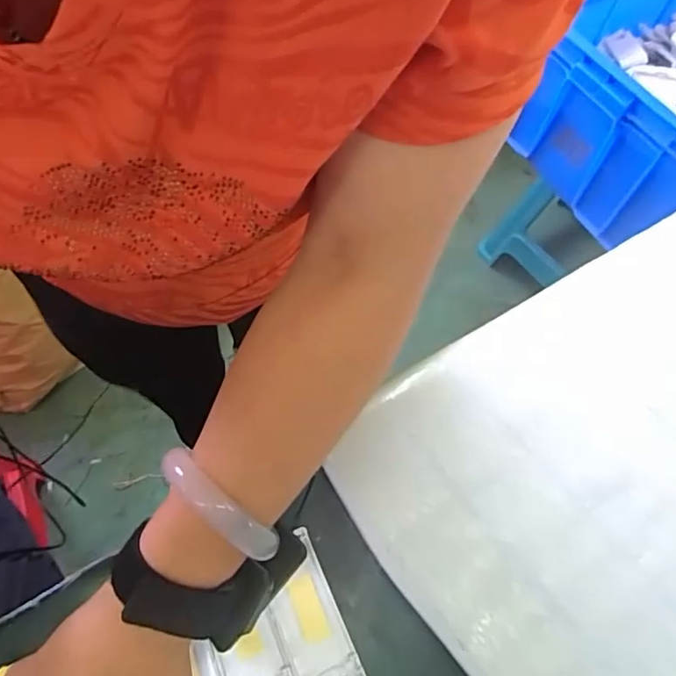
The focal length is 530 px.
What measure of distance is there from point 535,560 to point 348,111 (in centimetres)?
31.6

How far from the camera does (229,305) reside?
0.375m

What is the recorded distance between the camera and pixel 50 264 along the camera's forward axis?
226 millimetres

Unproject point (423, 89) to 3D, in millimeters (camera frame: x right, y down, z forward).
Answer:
(28, -84, 176)

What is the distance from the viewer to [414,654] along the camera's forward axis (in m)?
0.350

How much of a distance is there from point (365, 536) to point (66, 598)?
191 mm

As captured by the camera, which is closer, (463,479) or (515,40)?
(515,40)

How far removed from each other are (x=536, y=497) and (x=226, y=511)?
0.228m

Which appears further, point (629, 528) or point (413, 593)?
point (629, 528)

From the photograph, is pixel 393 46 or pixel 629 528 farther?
pixel 629 528

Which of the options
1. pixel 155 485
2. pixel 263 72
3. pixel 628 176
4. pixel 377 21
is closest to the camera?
pixel 377 21

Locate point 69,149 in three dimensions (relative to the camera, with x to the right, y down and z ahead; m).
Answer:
(-0.107, -0.075, 0.190)

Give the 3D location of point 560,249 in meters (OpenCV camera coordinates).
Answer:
(0.464, -0.197, 1.191)

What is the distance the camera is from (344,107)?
0.560 feet

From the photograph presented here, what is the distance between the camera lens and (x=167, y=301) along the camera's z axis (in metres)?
0.352

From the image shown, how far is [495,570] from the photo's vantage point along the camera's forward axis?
0.365m

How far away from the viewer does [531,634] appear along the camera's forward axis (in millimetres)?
352

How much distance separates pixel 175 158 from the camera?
0.687ft

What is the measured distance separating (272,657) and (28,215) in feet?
0.942

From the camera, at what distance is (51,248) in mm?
224

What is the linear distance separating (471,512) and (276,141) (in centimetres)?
28.6

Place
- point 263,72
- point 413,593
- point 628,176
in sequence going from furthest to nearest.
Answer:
point 628,176 > point 413,593 > point 263,72

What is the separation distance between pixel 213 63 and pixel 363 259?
10.7 centimetres
